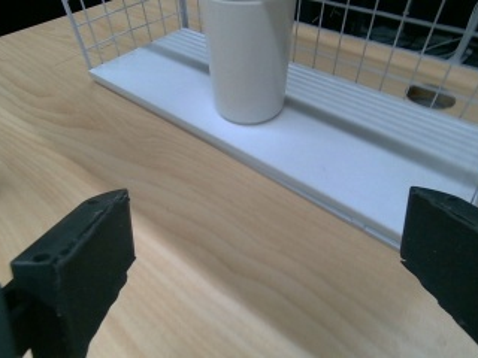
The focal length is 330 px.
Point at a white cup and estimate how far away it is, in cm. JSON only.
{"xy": [248, 24], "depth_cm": 22.4}
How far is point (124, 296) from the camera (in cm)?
20.3
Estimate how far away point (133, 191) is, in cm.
26.1
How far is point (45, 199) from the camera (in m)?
0.258
